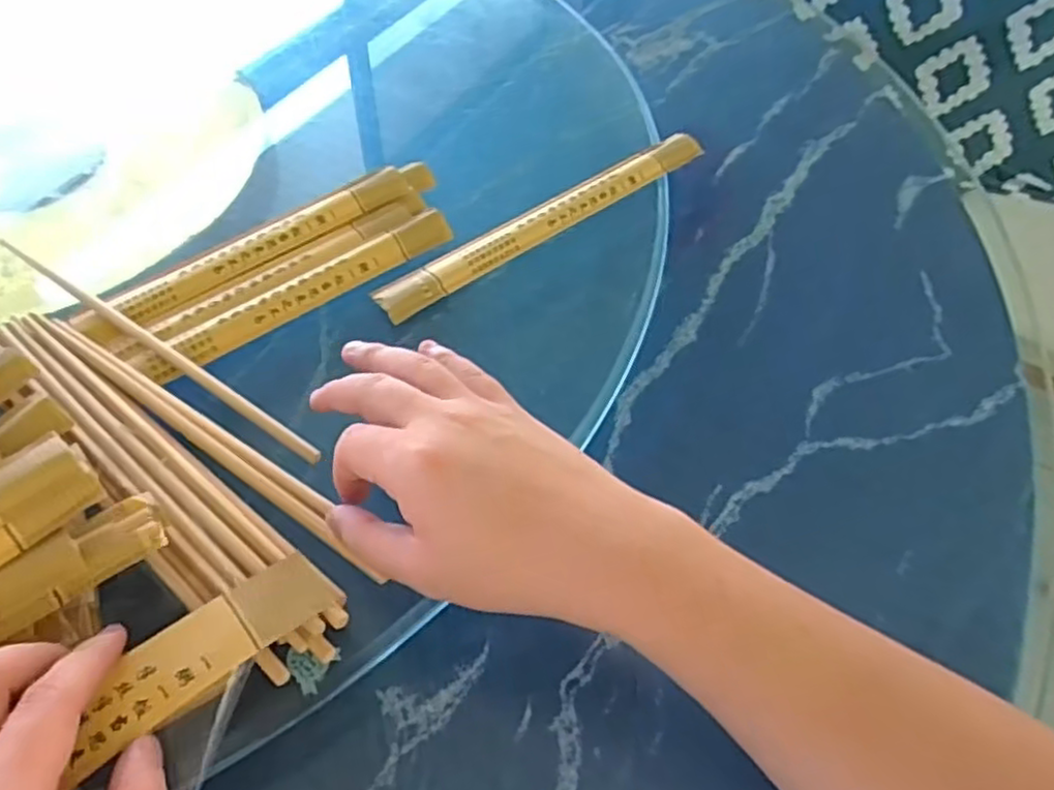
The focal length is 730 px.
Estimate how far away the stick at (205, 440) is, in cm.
37.2
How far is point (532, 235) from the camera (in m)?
0.48
